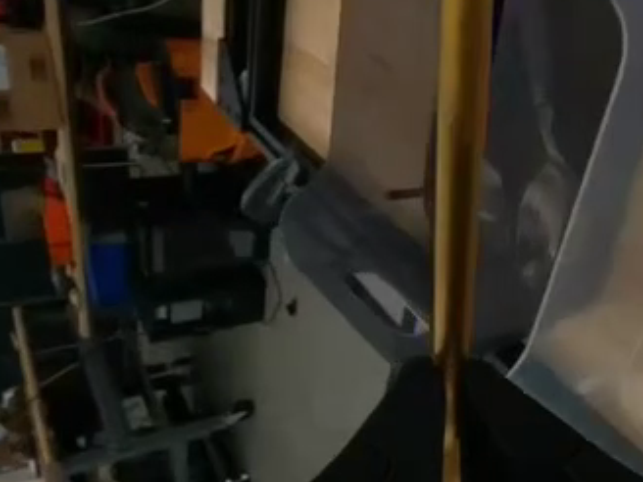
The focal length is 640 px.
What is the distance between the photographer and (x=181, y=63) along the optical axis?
2329 millimetres

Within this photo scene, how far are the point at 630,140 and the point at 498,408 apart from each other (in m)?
0.177

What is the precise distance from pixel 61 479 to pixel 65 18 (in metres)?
2.106

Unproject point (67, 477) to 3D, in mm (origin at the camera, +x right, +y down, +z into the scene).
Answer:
(-1218, 1149, 3169)

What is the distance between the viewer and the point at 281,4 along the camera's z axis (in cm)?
46.7

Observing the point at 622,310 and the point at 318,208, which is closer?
the point at 622,310

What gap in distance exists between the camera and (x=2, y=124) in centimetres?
231.7

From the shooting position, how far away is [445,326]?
3.79 inches

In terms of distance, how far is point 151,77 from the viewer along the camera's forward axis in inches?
91.43

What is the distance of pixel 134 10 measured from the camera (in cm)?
262.1

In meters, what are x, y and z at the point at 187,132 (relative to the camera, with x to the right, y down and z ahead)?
(-0.466, -0.382, 2.364)

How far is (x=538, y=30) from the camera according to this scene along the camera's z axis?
0.248 metres

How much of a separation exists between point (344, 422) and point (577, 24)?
7.710 ft

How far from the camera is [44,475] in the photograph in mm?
3117

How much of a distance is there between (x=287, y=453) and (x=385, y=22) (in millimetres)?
2977

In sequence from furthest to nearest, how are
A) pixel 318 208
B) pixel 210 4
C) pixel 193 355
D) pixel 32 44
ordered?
pixel 193 355, pixel 32 44, pixel 210 4, pixel 318 208

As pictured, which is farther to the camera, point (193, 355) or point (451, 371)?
point (193, 355)

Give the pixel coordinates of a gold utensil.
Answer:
(451, 159)
